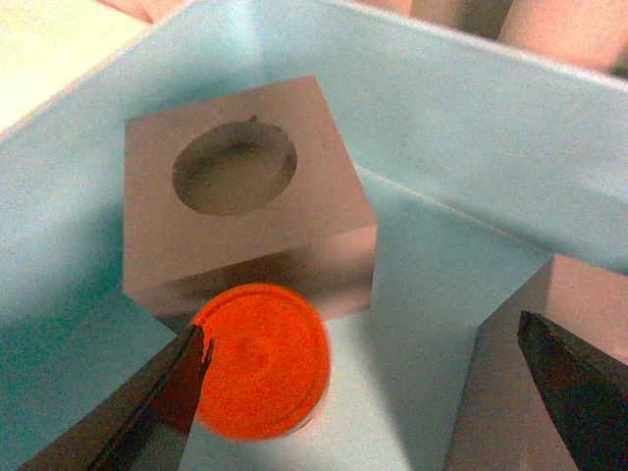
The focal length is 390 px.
(1) Is the separation between the round-recess cube and the tool tip below 14 centimeters?
Solution: yes
(2) Is the separation between the cylinder and the tool tip below 1.9 centimeters?
Solution: no
